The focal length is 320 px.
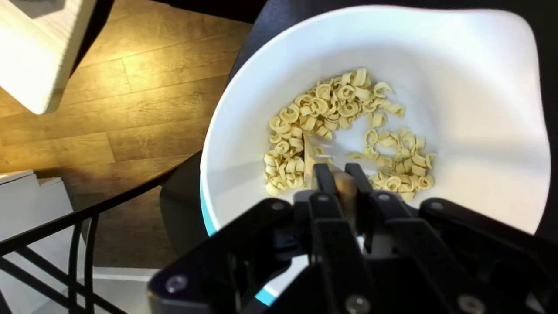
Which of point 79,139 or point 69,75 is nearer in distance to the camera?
point 69,75

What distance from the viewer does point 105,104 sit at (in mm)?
1563

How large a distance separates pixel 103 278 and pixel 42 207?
1.632 feet

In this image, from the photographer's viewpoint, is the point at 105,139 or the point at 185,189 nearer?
the point at 185,189

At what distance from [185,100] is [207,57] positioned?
0.222 metres

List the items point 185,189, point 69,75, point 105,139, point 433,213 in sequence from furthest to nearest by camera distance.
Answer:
point 105,139, point 185,189, point 69,75, point 433,213

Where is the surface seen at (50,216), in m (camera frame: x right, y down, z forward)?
(-1.235, 0.313, 1.717)

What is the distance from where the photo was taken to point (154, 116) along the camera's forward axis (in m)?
1.493

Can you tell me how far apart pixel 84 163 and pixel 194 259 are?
1.923 m

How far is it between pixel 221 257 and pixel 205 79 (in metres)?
1.348

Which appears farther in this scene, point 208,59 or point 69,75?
point 208,59

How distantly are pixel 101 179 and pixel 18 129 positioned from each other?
0.572 metres

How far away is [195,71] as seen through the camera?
1361 mm

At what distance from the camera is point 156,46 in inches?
54.52

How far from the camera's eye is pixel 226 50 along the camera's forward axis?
1289 millimetres

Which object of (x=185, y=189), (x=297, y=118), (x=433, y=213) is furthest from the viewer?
(x=185, y=189)

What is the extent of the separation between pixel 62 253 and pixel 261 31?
179.0 cm

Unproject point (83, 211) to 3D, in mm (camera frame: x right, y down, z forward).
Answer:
(-488, 132, 790)

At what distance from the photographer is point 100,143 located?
164.3 cm

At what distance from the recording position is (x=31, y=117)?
1728 mm

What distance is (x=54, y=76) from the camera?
0.392 meters

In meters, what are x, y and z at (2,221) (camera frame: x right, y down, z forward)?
(-1.299, 0.297, 1.492)

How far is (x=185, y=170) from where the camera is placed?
91.9 centimetres
